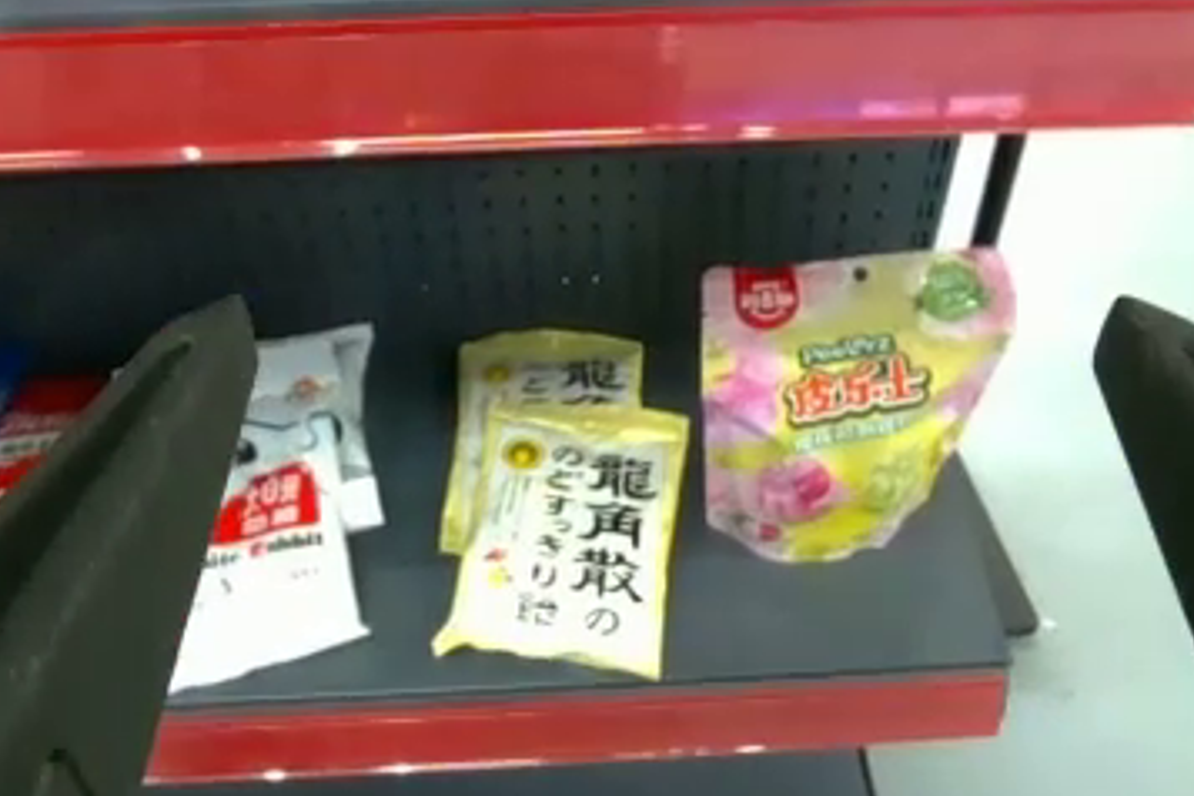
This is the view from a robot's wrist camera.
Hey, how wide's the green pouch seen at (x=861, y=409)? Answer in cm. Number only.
16.5

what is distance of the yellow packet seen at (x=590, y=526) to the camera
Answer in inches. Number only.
26.7

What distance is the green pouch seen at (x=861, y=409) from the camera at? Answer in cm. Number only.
62.3

